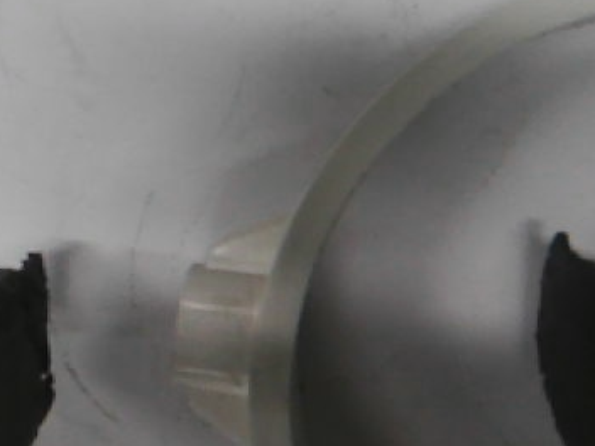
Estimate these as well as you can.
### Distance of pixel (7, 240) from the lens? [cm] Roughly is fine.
Approximately 14 cm.

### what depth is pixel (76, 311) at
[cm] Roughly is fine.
Approximately 14 cm.

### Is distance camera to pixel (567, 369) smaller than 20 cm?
Yes.

